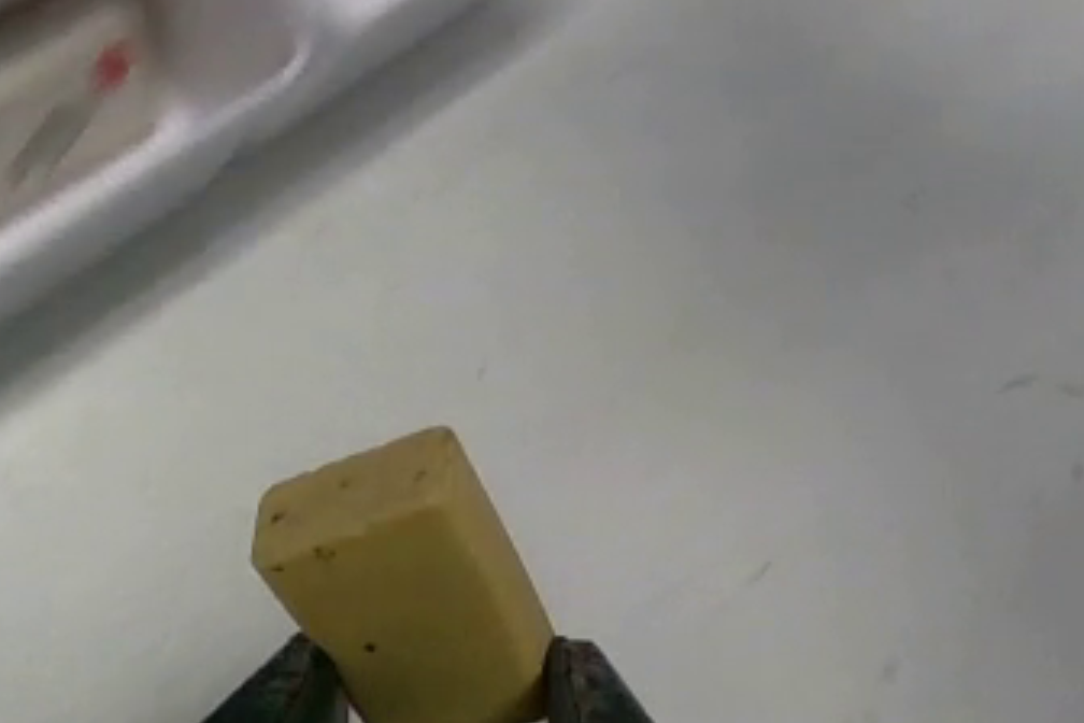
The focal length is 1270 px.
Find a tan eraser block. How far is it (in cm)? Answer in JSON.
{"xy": [401, 582], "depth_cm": 12.9}
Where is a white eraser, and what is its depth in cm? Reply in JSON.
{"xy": [17, 111], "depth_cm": 24.5}
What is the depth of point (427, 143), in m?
0.315
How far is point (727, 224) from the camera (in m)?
0.351
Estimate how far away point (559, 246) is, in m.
0.329
